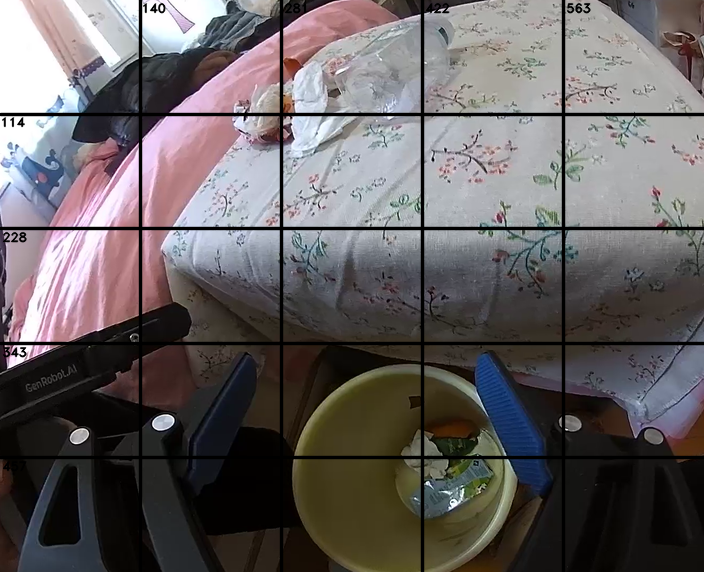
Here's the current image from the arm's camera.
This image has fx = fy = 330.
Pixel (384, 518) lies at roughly 14.3 inches from the camera.
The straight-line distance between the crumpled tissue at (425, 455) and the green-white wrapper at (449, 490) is 2.6 inches.
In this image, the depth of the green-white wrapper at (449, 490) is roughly 15.2 inches.
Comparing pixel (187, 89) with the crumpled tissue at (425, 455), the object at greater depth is pixel (187, 89).
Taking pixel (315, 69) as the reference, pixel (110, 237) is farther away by 1.9 inches.
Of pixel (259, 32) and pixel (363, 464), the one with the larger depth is pixel (259, 32).
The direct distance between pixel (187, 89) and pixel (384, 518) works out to 46.8 inches.
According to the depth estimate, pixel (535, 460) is 2.4 inches from the camera.
